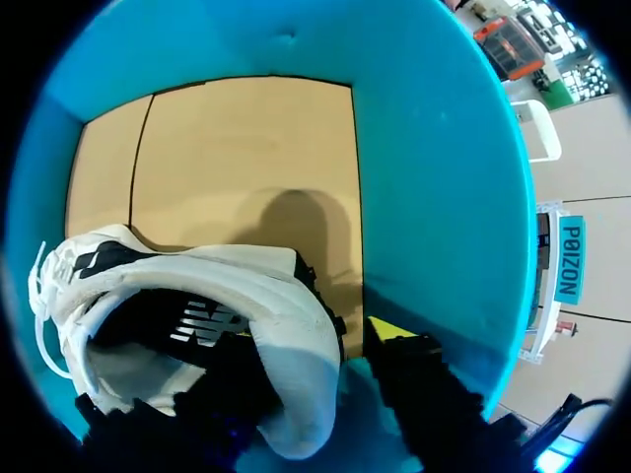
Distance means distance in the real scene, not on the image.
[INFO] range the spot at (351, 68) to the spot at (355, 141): 0.08 m
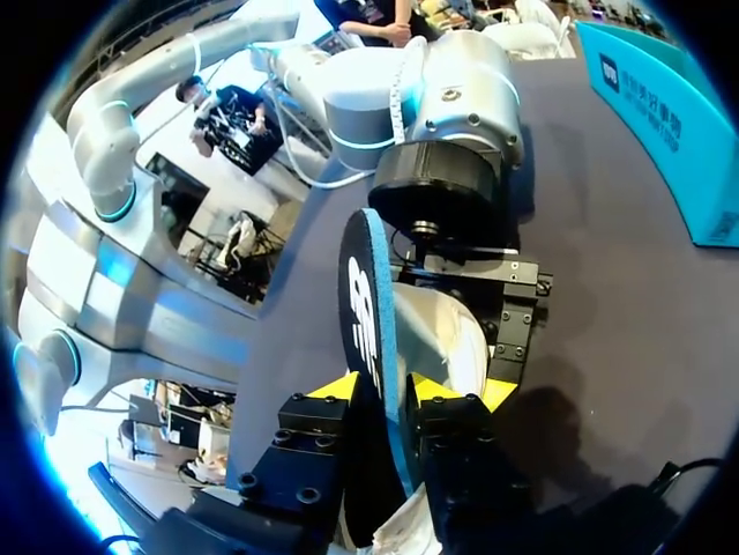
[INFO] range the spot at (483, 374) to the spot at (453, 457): 0.07 m
